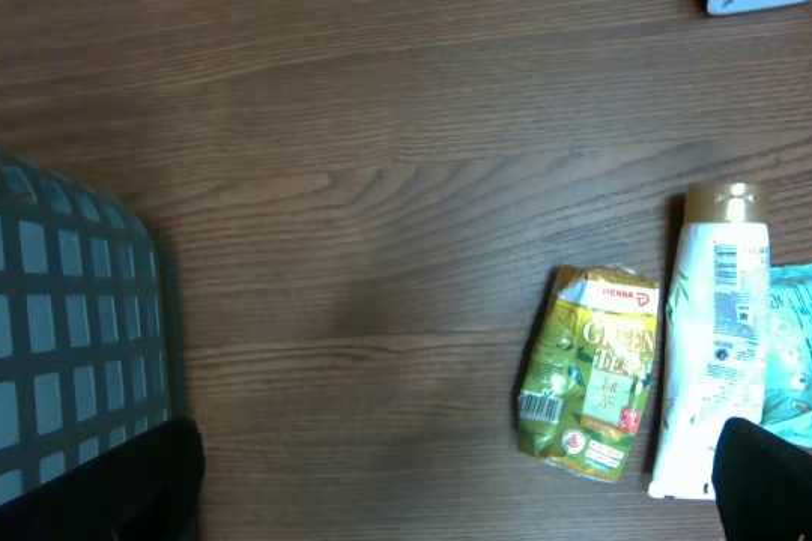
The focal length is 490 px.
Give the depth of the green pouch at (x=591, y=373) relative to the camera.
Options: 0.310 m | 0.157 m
0.310 m

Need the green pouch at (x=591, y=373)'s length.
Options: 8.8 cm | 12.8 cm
12.8 cm

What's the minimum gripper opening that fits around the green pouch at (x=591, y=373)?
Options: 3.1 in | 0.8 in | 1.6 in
3.1 in

